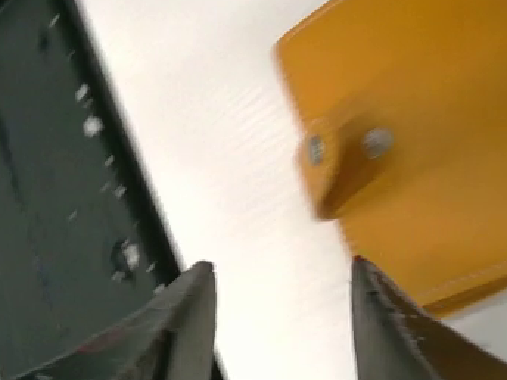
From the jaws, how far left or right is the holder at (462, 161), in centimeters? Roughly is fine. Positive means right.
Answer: 5
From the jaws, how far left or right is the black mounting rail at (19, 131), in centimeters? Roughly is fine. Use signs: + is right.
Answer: -14
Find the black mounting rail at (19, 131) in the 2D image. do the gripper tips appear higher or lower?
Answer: Lower
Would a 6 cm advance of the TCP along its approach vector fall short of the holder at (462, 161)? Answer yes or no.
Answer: No
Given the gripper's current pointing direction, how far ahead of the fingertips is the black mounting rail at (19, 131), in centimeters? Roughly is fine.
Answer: 13
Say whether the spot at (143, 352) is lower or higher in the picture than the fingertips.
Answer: Lower
